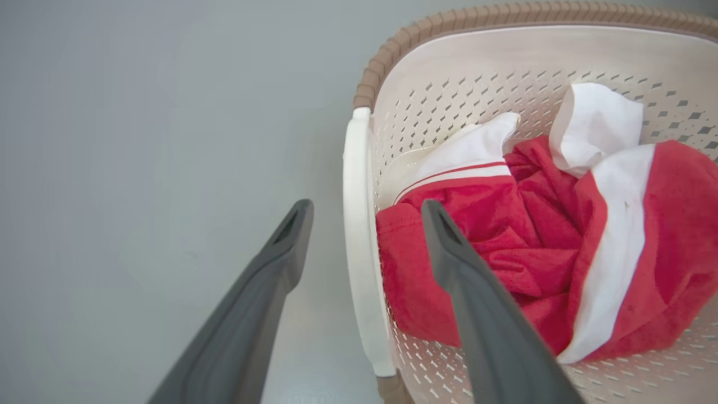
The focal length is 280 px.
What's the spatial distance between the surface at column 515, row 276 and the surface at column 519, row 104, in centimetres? Approximately 12.8 centimetres.
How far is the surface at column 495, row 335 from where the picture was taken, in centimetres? Approximately 6.1 centimetres.
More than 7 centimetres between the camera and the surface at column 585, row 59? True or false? true
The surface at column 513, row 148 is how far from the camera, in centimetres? The surface at column 513, row 148 sits about 22.6 centimetres away.
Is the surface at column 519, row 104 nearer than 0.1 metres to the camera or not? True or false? false
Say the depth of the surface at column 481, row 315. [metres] 0.065 metres, roughly.
